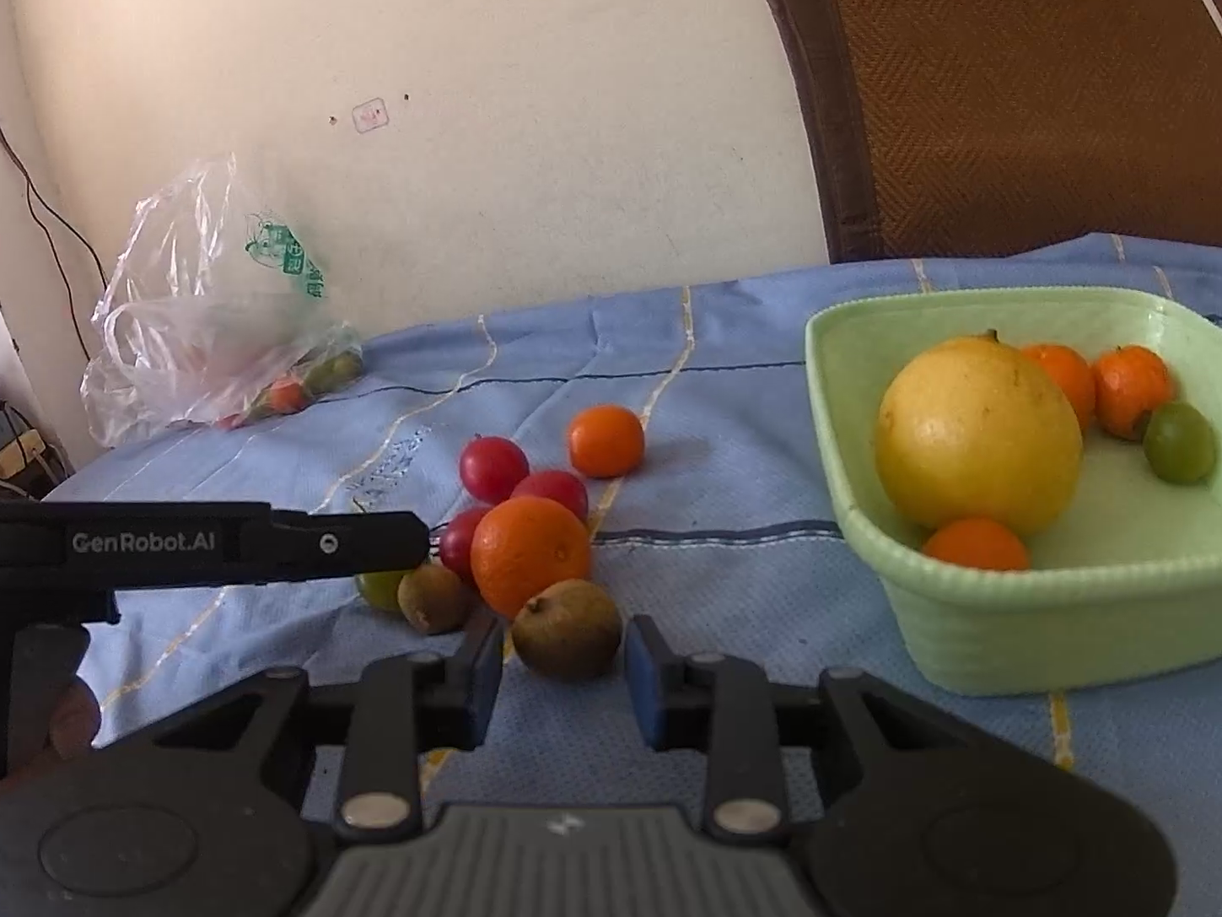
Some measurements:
Please give distance of the small orange fruit at [605, 438] from the red tomato at [492, 464]. Report lengths in cm. Roughly is fine. -> 5
Jaw opening for the small orange fruit at [605, 438]? Report lengths in cm. Roughly is fine. -> 3
Which one is more in the foreground, the brown kiwi-like fruit at [567, 632] or the small orange fruit at [605, 438]? -> brown kiwi-like fruit
